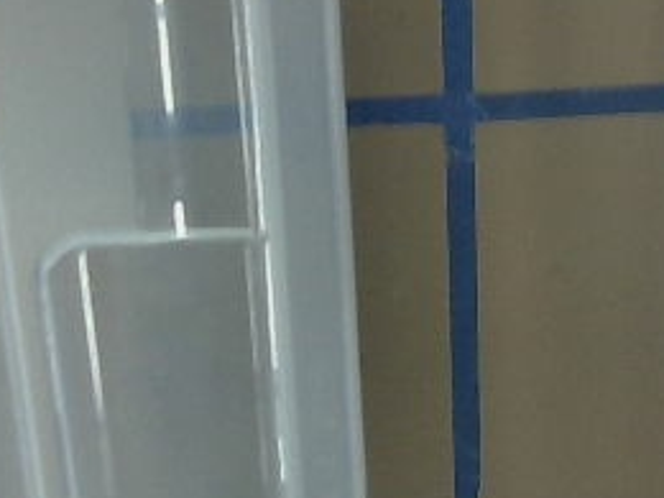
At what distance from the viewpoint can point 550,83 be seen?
38.8cm

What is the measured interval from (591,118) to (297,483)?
21.8 cm

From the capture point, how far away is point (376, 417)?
1.416 ft

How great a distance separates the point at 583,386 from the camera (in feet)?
1.405

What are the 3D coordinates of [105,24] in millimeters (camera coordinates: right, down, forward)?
(-70, -70, 372)

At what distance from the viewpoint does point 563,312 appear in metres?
0.417

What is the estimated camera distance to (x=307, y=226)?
0.648ft

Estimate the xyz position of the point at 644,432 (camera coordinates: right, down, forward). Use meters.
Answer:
(0.115, 0.068, 0.435)

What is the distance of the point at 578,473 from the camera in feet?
1.446

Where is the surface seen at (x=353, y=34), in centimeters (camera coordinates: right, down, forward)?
(0.7, -7.0, 38.2)

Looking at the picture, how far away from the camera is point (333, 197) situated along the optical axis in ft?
0.645

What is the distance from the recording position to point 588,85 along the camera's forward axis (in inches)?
15.29

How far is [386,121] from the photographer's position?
392 mm
